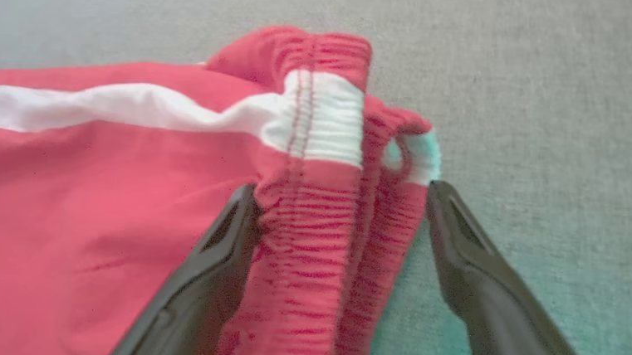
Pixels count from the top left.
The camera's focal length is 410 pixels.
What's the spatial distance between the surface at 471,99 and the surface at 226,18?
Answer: 164mm.
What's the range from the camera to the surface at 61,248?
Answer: 154mm.
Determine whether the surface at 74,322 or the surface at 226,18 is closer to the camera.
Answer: The surface at 74,322.
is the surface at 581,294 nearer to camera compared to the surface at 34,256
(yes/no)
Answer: Yes.
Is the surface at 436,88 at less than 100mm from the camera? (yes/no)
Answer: No.
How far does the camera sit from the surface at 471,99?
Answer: 158mm.
